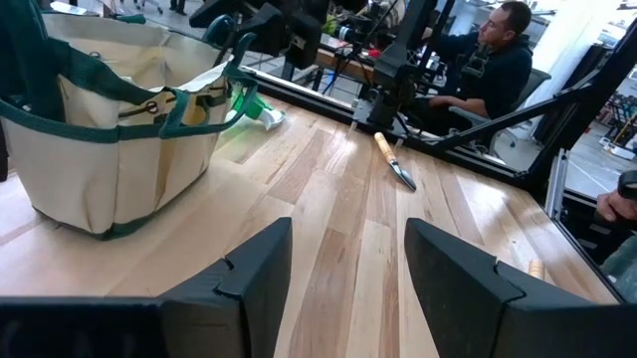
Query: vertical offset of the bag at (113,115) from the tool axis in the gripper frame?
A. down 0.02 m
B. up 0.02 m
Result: B
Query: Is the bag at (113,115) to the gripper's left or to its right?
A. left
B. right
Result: A
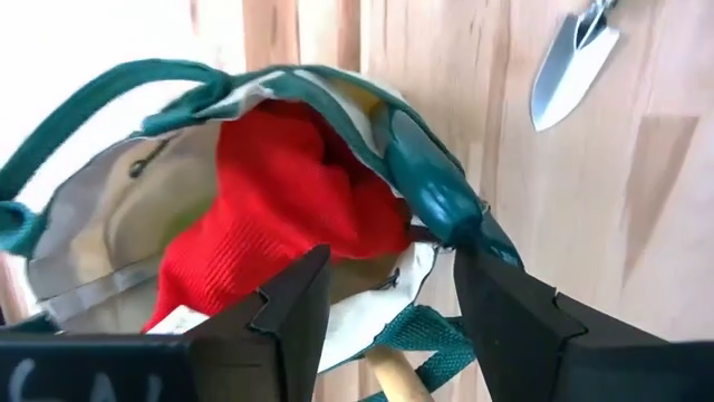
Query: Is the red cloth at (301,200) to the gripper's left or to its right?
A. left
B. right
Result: A
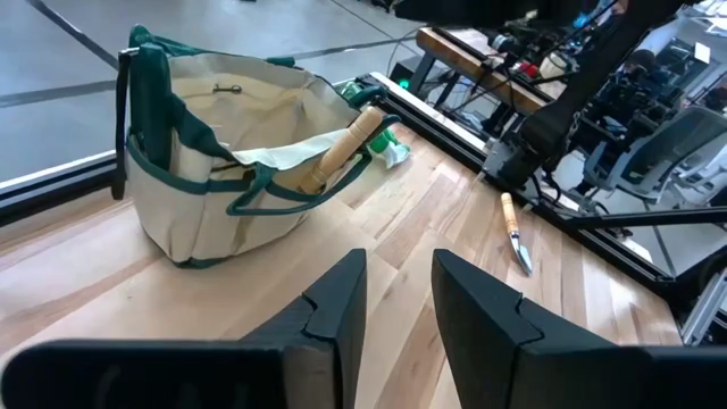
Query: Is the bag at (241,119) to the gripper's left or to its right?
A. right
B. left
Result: B
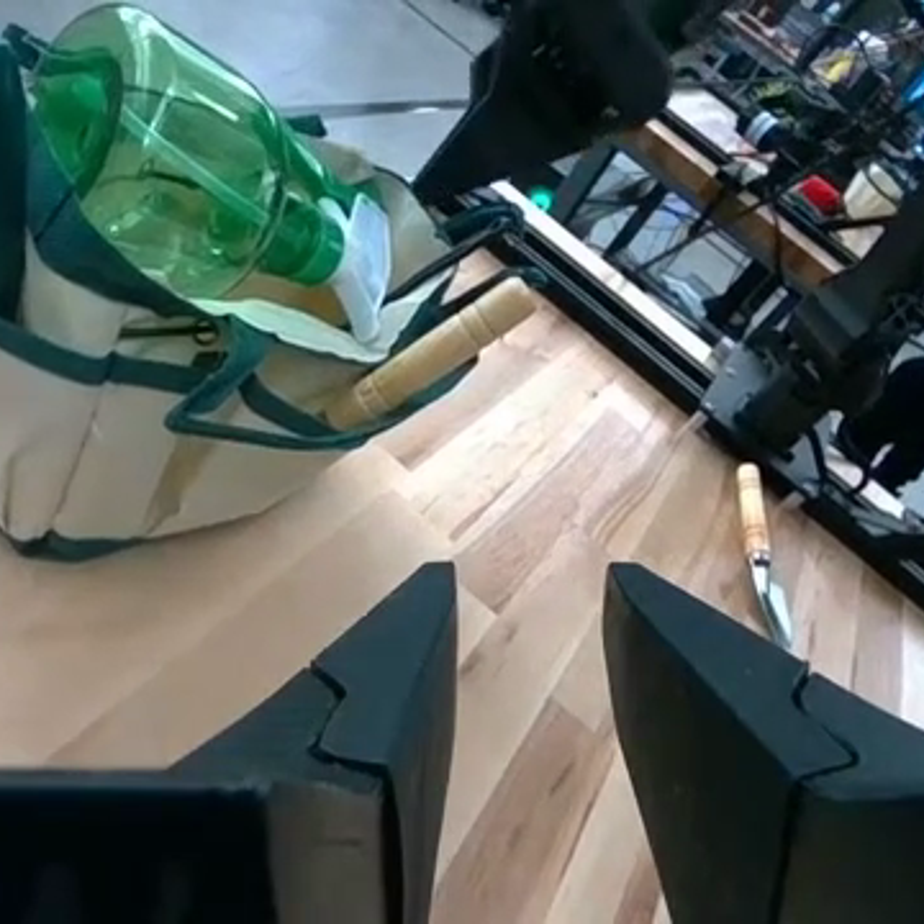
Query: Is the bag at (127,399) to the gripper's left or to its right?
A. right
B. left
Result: B
